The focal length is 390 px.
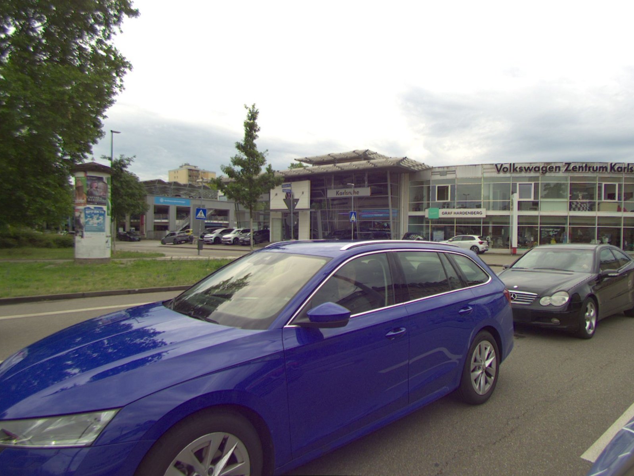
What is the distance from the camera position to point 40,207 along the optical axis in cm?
2176

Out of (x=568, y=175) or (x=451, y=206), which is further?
(x=451, y=206)

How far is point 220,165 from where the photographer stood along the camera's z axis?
17.2 meters

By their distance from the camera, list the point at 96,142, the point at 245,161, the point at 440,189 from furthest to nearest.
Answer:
the point at 440,189 > the point at 96,142 > the point at 245,161

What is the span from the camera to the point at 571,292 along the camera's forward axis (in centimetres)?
582

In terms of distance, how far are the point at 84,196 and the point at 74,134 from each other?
989 centimetres

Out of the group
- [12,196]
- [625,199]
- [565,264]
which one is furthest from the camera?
[625,199]

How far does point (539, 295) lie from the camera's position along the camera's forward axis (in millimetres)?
5929

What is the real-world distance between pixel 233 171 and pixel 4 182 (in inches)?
584

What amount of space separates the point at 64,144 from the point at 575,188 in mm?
36186

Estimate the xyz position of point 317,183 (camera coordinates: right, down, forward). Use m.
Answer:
(0.06, -5.57, 41.78)

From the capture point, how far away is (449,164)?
1355 inches

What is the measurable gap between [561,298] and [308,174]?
34484 mm

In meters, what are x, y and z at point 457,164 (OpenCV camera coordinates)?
(12.23, -6.15, 34.08)

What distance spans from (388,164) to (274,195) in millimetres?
13910

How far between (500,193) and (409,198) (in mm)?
7984

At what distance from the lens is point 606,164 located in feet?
103

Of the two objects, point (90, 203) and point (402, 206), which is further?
point (402, 206)

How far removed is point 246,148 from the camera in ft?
54.8

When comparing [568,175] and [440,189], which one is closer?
[568,175]

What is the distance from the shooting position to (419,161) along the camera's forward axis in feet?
107

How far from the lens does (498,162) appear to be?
107ft

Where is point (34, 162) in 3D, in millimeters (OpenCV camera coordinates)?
(-17440, -4459, 24360)
